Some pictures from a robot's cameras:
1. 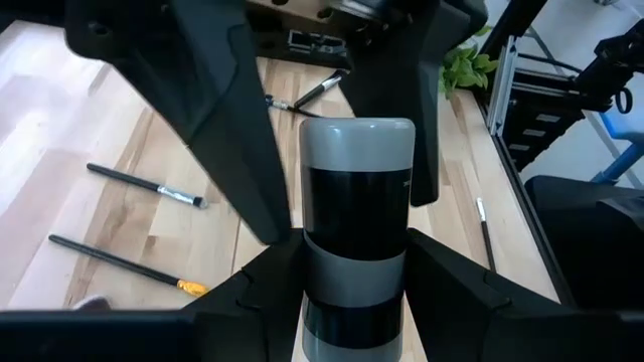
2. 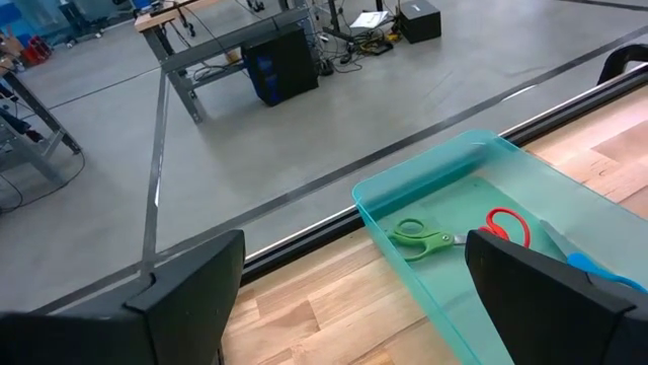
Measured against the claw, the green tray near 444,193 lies right.
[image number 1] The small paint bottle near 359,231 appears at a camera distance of 8.4 cm.
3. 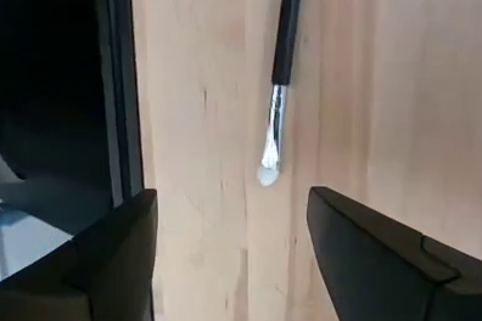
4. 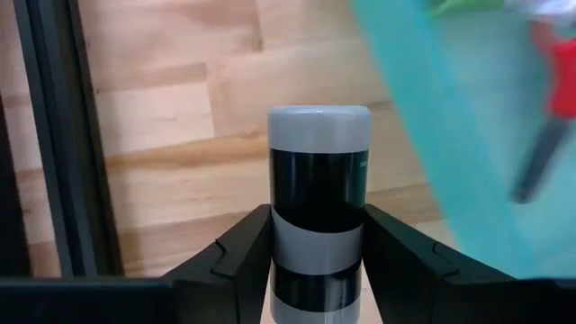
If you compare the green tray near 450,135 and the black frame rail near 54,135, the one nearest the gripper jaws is the green tray.
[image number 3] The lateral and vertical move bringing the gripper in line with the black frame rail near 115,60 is 5.1 cm left and 2.8 cm up.
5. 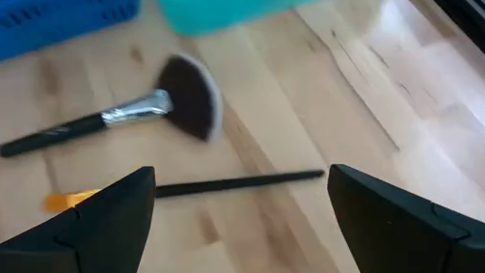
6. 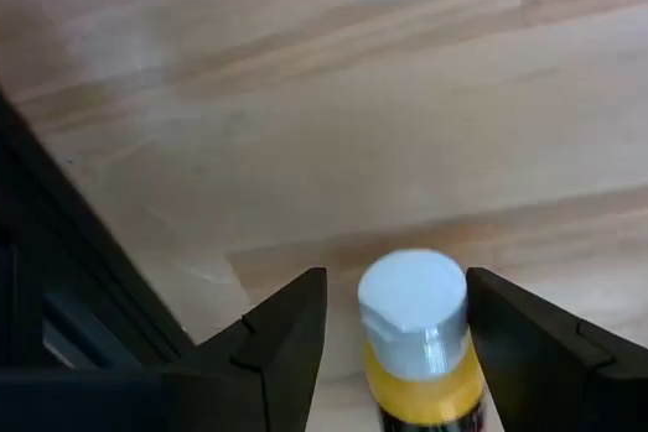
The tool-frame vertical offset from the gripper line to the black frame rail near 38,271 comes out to 1.1 cm up.
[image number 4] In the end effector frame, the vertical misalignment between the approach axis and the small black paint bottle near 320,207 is 1.5 cm up.
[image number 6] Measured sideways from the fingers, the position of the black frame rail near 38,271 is 8.6 cm left.
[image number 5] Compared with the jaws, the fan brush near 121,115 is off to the left.
